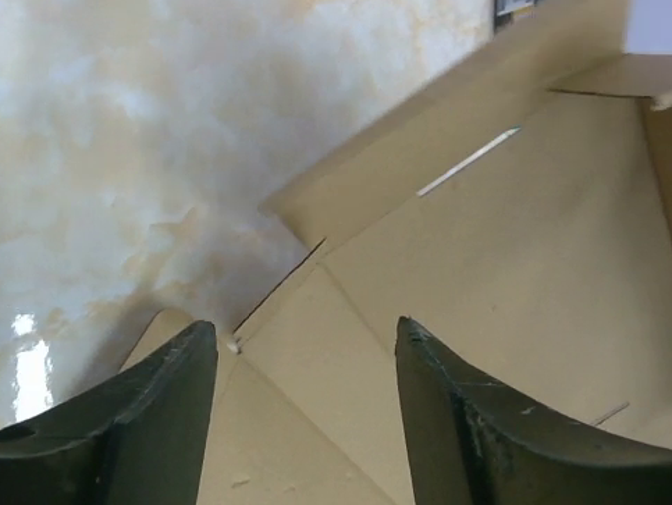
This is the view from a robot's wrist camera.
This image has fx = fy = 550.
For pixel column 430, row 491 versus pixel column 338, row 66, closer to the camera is pixel column 430, row 491.
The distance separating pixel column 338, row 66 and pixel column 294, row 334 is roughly 186 millimeters.
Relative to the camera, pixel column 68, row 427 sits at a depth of 73 millimeters.
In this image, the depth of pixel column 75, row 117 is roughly 207 millimeters.
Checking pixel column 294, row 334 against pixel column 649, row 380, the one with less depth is pixel column 294, row 334.
